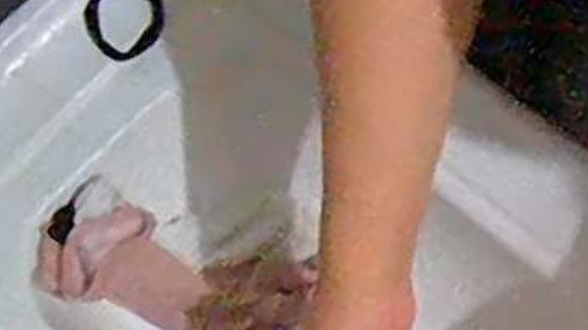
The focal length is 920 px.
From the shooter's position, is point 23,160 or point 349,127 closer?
point 349,127

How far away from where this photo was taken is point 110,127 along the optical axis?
58.4cm

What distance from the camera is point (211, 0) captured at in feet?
1.982

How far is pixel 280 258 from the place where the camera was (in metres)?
0.609

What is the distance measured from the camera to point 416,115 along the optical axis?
415 millimetres

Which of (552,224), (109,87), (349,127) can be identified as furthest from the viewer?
(109,87)

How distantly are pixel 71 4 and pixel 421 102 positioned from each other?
0.277m

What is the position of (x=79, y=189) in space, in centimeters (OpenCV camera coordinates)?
(-13.3, 1.5, 57.6)

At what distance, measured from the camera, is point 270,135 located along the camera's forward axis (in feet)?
2.014

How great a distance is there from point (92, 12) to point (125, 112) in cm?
7.0

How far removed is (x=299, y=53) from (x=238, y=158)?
0.081m

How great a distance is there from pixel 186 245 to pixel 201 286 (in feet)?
0.095

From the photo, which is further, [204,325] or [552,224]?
[204,325]

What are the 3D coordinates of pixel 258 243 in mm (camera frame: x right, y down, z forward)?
(-23, 52, 608)

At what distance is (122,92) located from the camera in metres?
0.590

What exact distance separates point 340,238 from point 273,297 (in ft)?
0.632

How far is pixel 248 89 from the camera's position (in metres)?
0.609

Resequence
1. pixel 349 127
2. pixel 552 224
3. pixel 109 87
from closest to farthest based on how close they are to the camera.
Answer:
pixel 349 127
pixel 552 224
pixel 109 87

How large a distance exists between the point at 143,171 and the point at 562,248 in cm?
26.1

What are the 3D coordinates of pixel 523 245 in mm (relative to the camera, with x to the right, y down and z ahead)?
(134, 47, 538)

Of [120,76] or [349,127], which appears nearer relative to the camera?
[349,127]

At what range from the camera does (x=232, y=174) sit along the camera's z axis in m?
0.608

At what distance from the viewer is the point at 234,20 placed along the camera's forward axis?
60.2 cm
